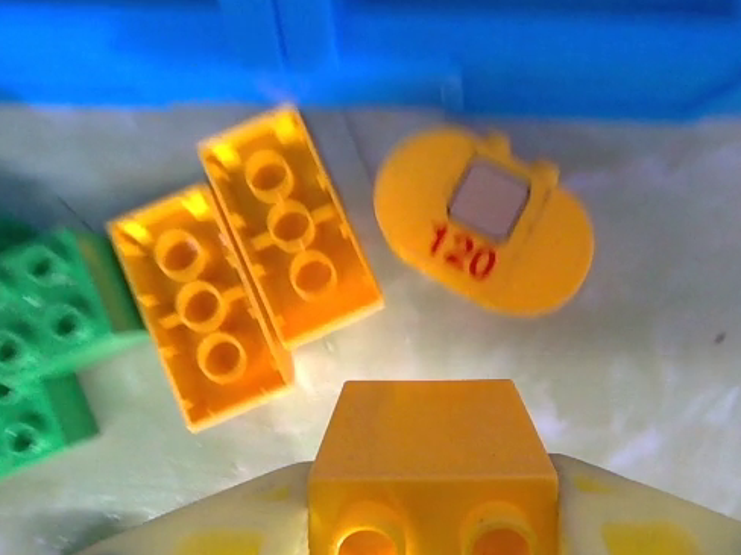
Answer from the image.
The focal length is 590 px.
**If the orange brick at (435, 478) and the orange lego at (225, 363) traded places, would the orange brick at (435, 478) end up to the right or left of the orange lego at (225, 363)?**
left

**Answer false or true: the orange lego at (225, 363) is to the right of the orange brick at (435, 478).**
false

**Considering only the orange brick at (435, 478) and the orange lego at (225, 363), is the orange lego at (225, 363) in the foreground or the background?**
the background

